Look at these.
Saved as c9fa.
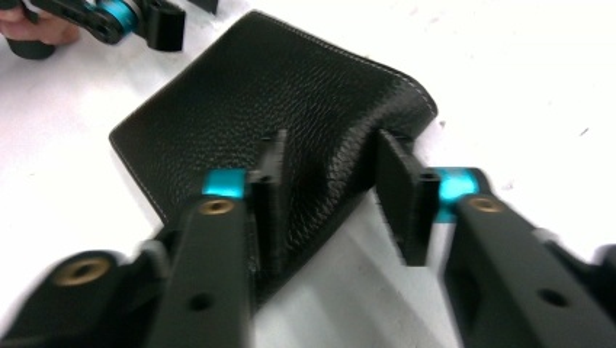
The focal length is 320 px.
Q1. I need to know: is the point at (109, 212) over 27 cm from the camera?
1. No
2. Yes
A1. 1

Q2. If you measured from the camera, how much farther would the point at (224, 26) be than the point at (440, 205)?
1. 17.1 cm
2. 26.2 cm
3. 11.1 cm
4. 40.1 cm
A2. 3

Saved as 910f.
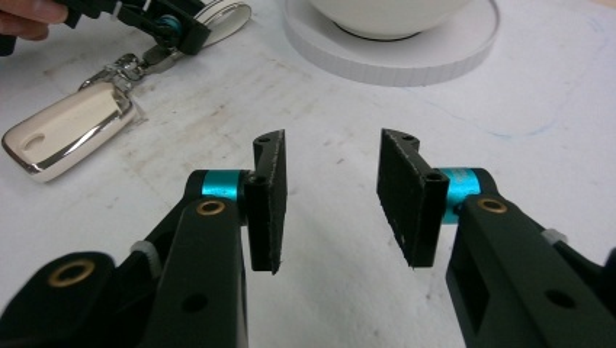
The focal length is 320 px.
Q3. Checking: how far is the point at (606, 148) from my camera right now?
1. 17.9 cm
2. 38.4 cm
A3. 1

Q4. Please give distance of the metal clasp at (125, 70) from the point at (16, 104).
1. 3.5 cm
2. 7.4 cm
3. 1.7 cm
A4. 2

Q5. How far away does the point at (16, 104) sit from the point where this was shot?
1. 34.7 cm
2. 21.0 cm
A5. 2

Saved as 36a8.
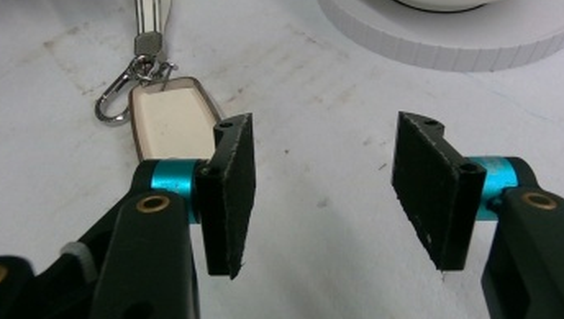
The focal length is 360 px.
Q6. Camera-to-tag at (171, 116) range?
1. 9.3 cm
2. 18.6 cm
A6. 2

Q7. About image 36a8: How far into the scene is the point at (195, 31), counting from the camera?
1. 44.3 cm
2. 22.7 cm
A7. 2

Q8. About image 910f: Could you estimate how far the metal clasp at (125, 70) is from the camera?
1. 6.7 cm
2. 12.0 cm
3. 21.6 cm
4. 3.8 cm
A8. 3

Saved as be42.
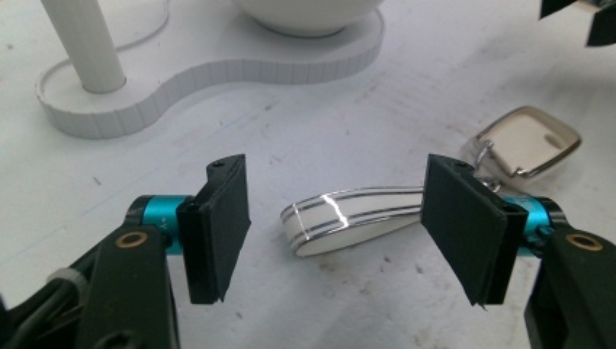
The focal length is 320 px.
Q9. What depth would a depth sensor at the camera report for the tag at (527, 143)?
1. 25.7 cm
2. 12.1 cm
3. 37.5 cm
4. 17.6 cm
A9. 4

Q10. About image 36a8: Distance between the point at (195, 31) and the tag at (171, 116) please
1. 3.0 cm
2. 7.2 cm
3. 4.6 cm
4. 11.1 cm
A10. 2

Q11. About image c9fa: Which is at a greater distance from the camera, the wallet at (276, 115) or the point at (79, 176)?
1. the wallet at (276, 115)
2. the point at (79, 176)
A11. 2

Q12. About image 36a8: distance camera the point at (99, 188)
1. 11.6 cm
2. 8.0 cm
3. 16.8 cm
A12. 3

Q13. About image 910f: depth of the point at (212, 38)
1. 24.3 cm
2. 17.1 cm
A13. 1

